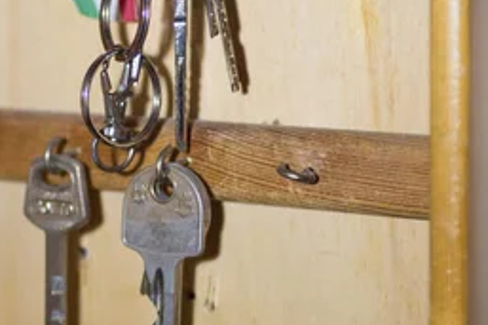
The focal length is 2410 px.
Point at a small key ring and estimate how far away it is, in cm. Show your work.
Pixel: (152, 109)
Opposite edges: (112, 48), (131, 147)
Span in pixels = √((131 - 112)² + (147 - 48)²) = 101 px
True span ≈ 2.5 cm
Depth = focal length × true span / span in pixels = 2410 × 2.5 / 101 = 59.7 cm
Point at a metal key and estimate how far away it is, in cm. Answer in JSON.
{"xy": [179, 4], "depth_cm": 58.7}
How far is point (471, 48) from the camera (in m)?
0.54
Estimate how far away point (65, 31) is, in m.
0.63
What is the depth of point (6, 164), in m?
0.63
